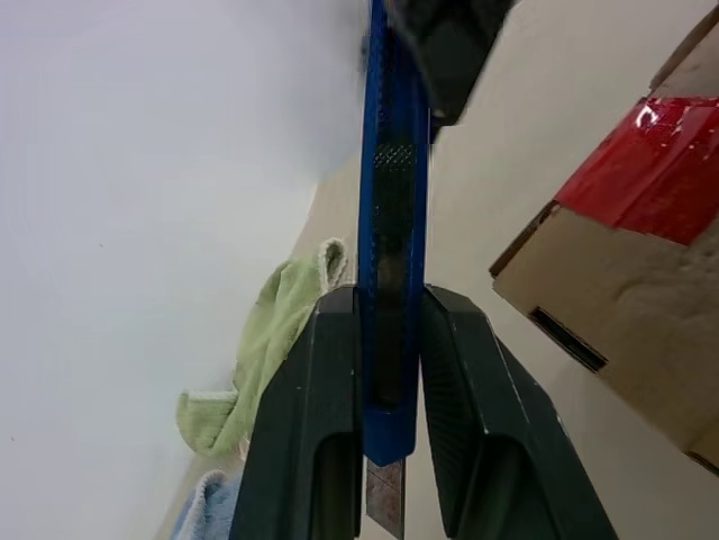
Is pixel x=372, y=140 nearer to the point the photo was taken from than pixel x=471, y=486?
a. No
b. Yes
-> a. No
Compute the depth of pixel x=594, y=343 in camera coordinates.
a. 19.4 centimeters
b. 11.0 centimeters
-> b. 11.0 centimeters
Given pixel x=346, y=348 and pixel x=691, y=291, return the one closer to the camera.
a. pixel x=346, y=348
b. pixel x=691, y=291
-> a. pixel x=346, y=348
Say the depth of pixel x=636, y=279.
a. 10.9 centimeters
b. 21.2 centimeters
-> a. 10.9 centimeters
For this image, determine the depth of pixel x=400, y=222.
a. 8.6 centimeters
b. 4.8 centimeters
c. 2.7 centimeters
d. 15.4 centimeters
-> a. 8.6 centimeters
